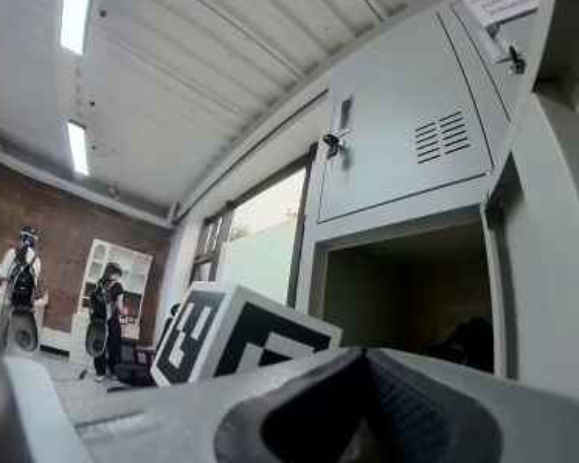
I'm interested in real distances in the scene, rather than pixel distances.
- What's the straight distance from the spot at pixel <424, 39> over to the spot at pixel <325, 75>?
- About 1.31 m.
- Estimate the distance from the camera to the spot at pixel <269, 67>.
- About 1.66 m.
- Farther one, the spot at pixel <325, 75> or the spot at pixel <424, 39>?
- The spot at pixel <325, 75>.
- Not the pixel distance, the real one: how far is the spot at pixel <269, 67> from the spot at pixel <287, 185>?
- About 1.05 m.
- Work out how far the spot at pixel <227, 34> is from the spot at pixel <160, 174>.
- About 2.61 m.
